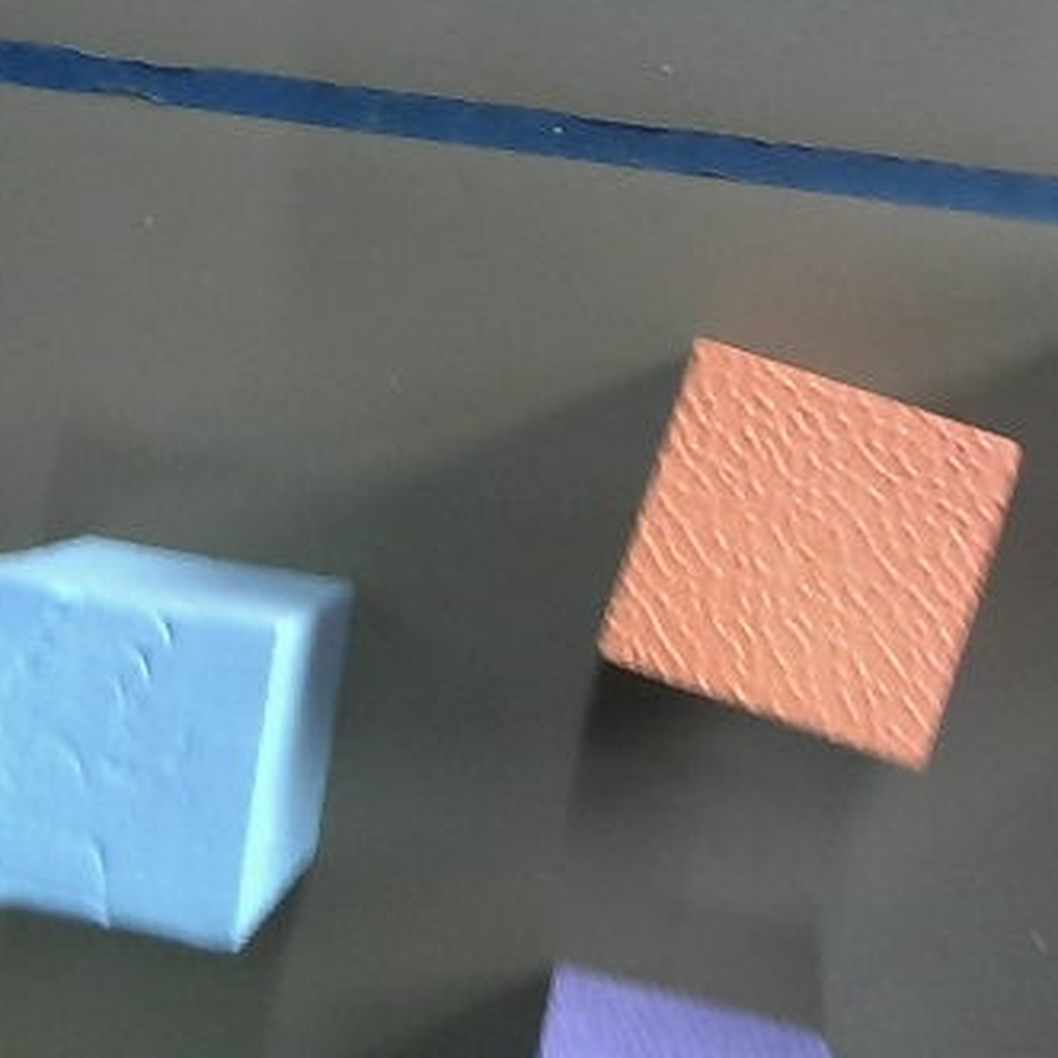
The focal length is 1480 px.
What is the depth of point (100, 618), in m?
0.270
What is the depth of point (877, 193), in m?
0.319
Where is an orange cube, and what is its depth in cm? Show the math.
Pixel: (823, 519)
Edge pixels: (647, 499), (972, 607)
Span in the image = sqrt((972 - 647)^2 + (607 - 499)^2) = 342 px
Actual span ≈ 6.0 cm
Distance = focal length * actual span / span in the image = 1480 * 6.0 / 342 = 26.0 cm
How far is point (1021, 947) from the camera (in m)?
0.315
